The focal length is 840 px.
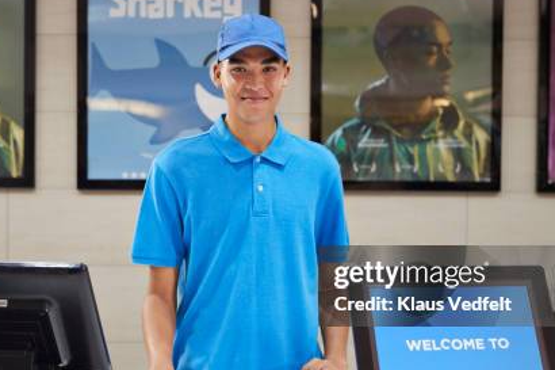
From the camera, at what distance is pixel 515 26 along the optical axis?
3.59 metres

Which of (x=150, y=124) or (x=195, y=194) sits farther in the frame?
(x=150, y=124)

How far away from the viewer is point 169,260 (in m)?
2.23

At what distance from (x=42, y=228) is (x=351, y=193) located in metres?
1.31

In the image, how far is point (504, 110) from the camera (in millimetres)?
3604

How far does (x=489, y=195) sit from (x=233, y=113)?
1698mm

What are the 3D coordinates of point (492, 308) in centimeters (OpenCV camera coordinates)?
(41, 24, 163)

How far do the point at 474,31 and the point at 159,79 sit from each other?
1337 millimetres

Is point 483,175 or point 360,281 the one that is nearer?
point 360,281

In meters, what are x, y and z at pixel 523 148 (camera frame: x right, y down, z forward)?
(1.04, -0.16, 3.61)

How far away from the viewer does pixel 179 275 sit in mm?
2315

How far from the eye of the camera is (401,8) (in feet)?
11.6

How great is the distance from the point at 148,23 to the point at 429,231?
4.82 ft

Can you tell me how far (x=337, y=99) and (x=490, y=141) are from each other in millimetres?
671

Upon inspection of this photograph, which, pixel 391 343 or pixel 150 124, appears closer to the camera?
pixel 391 343

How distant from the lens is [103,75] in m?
3.46

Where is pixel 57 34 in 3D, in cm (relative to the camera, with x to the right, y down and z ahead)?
(-91, -62, 346)

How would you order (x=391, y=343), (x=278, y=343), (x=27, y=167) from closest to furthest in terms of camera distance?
(x=391, y=343) < (x=278, y=343) < (x=27, y=167)

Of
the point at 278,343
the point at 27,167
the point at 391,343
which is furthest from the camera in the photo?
the point at 27,167

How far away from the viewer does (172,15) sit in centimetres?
348

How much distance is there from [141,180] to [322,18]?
1.01 metres

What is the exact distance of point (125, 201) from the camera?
351 centimetres

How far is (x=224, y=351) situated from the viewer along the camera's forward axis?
221 cm
